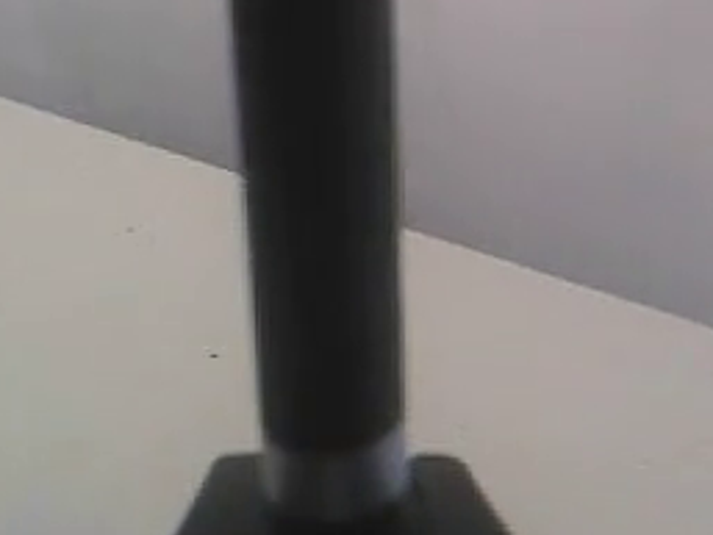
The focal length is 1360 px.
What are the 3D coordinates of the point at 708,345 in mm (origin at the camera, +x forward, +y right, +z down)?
(612, 155, 34)

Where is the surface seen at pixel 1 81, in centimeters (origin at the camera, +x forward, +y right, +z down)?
(110.8, -29.1, -15.3)

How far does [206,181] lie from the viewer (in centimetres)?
78.5

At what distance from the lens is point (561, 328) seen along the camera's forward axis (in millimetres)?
633

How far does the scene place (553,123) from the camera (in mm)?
720

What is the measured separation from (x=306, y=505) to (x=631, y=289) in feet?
2.16

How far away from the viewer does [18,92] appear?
43.19 inches

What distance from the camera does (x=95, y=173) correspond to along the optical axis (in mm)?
808

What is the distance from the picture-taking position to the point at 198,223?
2.439 feet

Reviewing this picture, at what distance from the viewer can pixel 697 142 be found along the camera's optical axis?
26.12 inches

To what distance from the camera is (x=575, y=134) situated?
28.08 inches

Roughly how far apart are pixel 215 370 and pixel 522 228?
0.23 metres

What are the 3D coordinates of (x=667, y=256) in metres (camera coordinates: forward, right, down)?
(0.706, 0.159, -0.006)

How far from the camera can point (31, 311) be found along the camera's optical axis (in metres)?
0.68

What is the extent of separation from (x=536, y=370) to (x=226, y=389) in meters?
0.14
